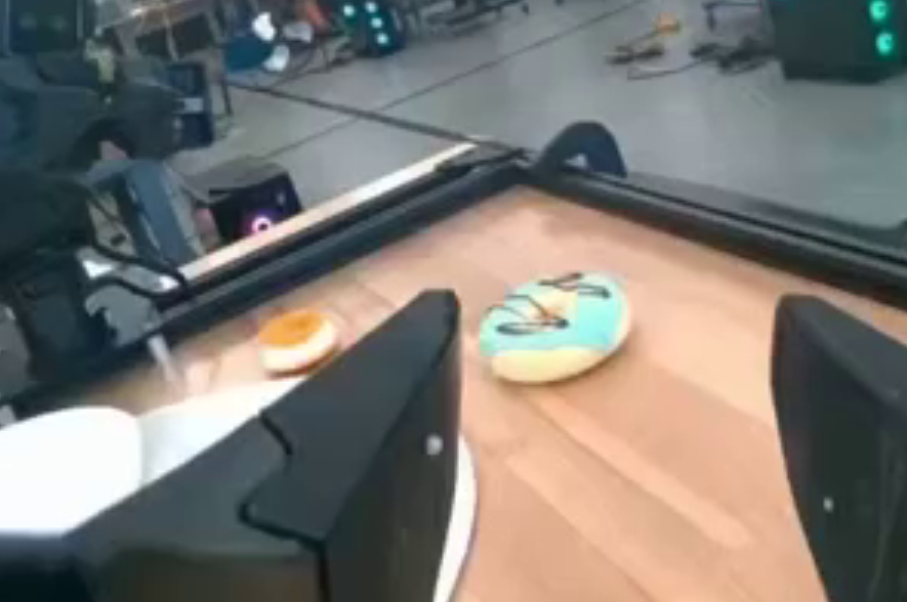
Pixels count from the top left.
Turned a quarter turn counterclockwise, would the tiny donut near (x=299, y=336) sit above the small donut near (x=561, y=320) in the picture? no
Told to pick the object farther left in the photo, which should the robot choose: the tiny donut near (x=299, y=336) or the small donut near (x=561, y=320)? the tiny donut
If you faced the camera, which of your ears, left or right, would be farther from the white plate near (x=47, y=471)? left
